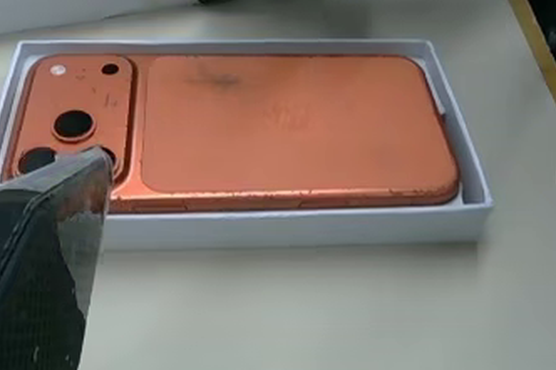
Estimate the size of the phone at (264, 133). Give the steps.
Physical size ≈ 16.1 cm
Endpoints: (12, 132), (446, 135)
Apparent size = √((446 − 12)² + (135 − 132)²) = 434 px
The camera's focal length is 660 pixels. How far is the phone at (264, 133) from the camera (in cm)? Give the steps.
Depth = focal length × physical size ÷ apparent size = 660 × 16.1 ÷ 434 = 24.5 cm
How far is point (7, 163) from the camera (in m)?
0.229
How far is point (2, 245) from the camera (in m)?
0.067
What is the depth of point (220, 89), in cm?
26.1
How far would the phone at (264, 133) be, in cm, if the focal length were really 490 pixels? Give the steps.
Depth = focal length × physical size ÷ apparent size = 490 × 16.1 ÷ 434 = 18.2 cm
